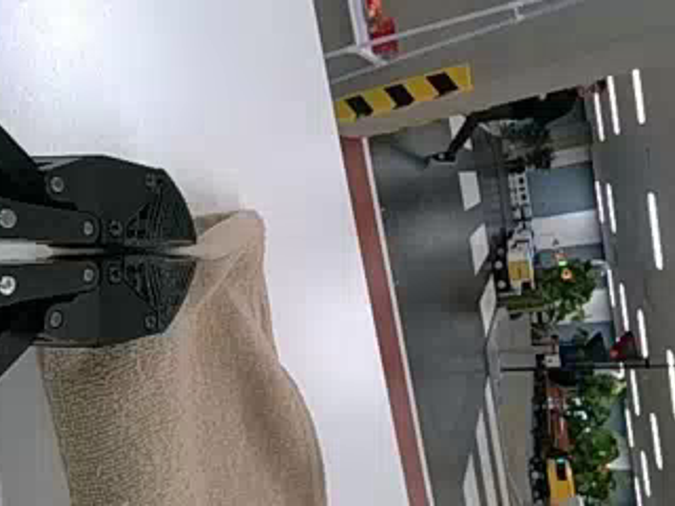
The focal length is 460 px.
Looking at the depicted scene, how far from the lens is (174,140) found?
0.279 meters

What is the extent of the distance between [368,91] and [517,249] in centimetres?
723.2

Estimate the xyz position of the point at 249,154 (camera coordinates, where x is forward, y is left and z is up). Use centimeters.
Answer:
(34.8, 6.6, 7.4)

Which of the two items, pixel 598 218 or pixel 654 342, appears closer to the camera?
pixel 654 342

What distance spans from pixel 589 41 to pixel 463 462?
3.823 metres

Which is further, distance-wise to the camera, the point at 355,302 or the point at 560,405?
the point at 560,405

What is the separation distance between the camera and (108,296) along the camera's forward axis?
0.169m

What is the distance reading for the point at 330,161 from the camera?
471 millimetres

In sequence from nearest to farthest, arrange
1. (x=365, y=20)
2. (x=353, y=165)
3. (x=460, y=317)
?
1. (x=365, y=20)
2. (x=353, y=165)
3. (x=460, y=317)

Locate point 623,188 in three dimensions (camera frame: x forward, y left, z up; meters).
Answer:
(8.241, -5.271, 1.187)

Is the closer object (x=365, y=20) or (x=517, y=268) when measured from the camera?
(x=365, y=20)

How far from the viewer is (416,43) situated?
6.010 ft

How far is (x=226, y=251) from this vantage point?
256 millimetres

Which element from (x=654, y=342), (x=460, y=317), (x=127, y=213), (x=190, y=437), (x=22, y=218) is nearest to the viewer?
(x=22, y=218)

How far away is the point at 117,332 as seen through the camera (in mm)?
172

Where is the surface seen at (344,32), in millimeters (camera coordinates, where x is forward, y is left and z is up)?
(1901, -31, 923)

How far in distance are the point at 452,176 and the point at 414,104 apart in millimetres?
3904

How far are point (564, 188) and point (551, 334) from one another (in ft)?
10.194

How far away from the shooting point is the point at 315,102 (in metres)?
0.454

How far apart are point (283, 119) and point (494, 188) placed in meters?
8.812

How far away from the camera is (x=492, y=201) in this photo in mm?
8398

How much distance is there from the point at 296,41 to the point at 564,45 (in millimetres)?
1636

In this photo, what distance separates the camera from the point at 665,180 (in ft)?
20.670
